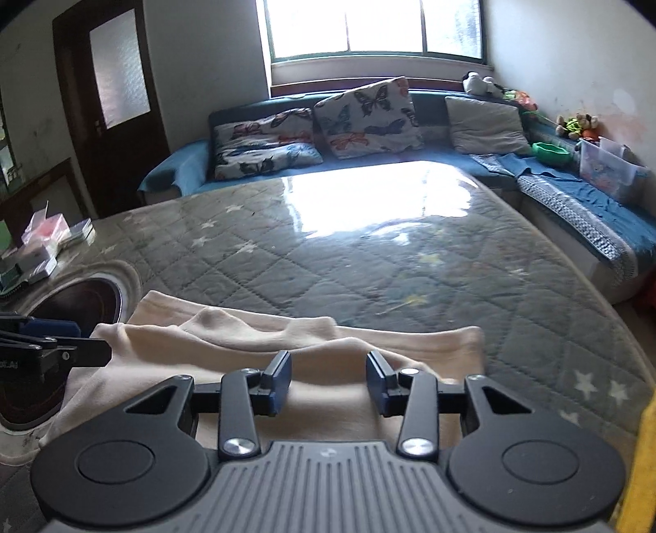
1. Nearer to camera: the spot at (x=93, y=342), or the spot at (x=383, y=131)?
the spot at (x=93, y=342)
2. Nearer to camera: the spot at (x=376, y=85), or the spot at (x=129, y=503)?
the spot at (x=129, y=503)
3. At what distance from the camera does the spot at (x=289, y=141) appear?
1.64 m
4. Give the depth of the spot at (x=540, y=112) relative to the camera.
1.69 m
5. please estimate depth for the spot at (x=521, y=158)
1.50 m
